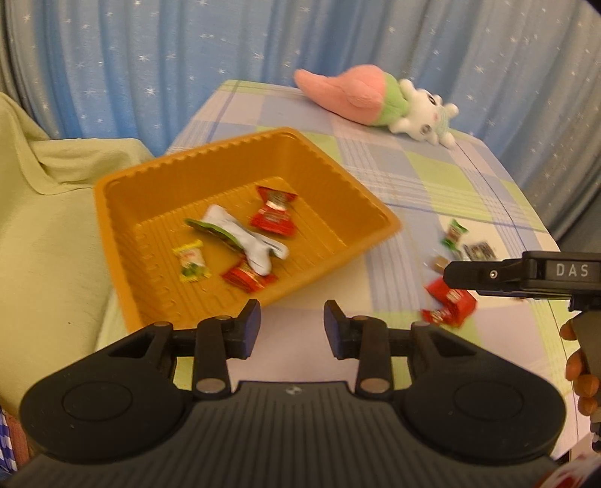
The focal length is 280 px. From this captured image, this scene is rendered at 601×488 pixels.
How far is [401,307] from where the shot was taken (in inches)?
11.49

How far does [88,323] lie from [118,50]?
2.574 feet

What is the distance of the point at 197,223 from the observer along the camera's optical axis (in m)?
0.287

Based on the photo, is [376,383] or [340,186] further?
[340,186]

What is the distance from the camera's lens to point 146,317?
0.603ft

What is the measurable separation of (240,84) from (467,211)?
60.1 centimetres

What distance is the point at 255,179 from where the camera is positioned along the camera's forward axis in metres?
0.378

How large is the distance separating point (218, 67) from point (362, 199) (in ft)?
2.083

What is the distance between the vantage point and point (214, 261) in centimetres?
29.0

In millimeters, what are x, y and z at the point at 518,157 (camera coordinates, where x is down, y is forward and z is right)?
(-313, 804, 878)

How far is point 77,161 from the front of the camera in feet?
2.276

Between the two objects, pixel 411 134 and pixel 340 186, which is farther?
pixel 411 134

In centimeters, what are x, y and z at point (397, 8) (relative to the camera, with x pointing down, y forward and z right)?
(-56.6, 48.1, 25.5)

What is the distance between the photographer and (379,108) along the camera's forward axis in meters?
0.495

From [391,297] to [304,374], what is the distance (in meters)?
0.134

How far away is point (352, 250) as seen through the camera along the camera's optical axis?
0.814 feet

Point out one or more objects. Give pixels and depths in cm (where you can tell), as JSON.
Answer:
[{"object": "white wrapper", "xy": [244, 237], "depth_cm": 28.5}, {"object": "orange tray", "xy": [233, 165], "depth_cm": 34.5}, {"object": "yellow-green candy", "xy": [192, 262], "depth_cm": 26.9}, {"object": "red pack", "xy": [451, 300], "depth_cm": 28.3}, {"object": "pale green covered seat", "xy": [45, 225]}]

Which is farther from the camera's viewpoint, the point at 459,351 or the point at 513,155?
the point at 513,155
